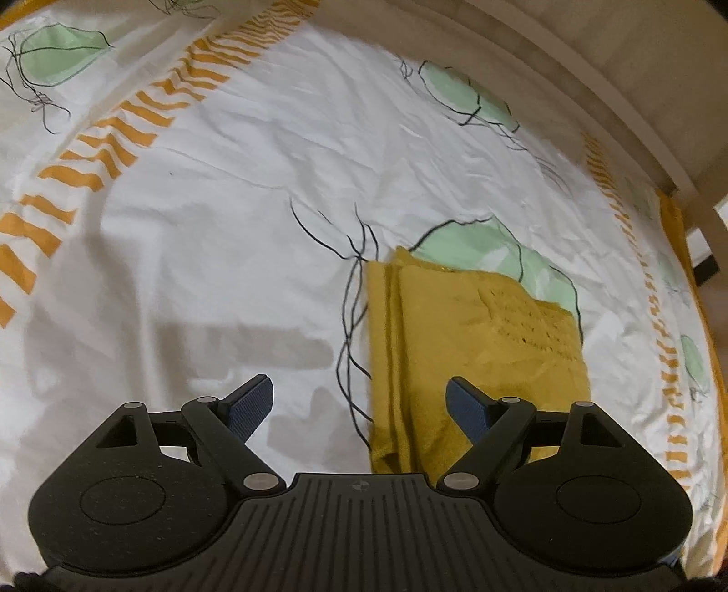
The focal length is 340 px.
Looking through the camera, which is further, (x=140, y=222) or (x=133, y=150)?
(x=133, y=150)

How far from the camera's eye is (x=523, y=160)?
0.469m

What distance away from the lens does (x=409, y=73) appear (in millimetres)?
514

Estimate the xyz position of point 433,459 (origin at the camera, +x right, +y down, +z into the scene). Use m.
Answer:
(0.048, 0.098, 0.198)

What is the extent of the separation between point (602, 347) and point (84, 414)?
0.484 metres

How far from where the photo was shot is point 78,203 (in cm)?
18.2

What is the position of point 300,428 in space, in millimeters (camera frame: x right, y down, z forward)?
(-34, 71, 186)

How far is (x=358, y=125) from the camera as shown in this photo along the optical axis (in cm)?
35.6

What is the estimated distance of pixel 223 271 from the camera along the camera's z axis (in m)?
0.214

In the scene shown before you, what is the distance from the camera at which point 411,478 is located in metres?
0.063

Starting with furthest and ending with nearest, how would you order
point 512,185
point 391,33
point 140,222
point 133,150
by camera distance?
1. point 391,33
2. point 512,185
3. point 133,150
4. point 140,222

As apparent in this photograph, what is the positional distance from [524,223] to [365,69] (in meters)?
0.338

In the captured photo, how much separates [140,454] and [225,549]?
3.6 cm

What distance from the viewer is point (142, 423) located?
0.244 ft

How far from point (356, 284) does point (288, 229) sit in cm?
6.7

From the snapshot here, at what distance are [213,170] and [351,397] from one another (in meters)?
0.210

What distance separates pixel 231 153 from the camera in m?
0.264

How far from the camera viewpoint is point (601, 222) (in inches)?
19.44

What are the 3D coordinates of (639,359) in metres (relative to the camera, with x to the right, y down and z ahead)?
(0.402, 0.076, 0.357)

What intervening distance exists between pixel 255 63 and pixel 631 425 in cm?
66.3

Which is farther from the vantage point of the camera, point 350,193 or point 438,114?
point 438,114

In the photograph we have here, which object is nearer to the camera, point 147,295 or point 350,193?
point 147,295

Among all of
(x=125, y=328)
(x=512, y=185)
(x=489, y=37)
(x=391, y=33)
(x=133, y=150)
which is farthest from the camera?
(x=489, y=37)
